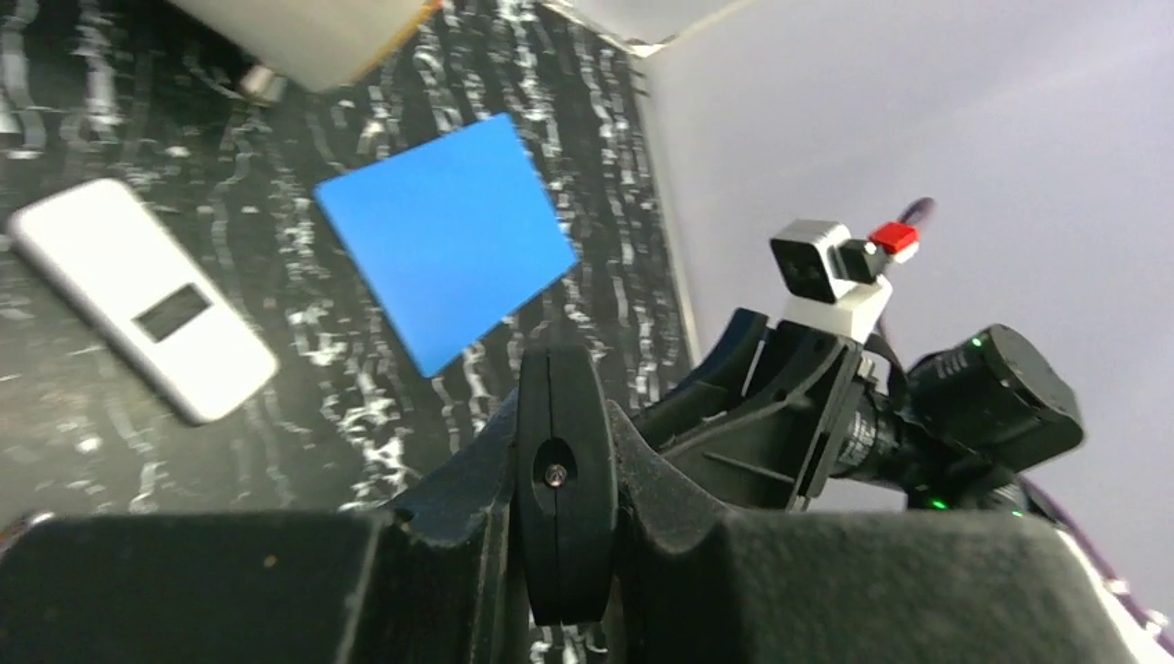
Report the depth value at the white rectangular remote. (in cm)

29.4 centimetres

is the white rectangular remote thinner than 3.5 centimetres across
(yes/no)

No

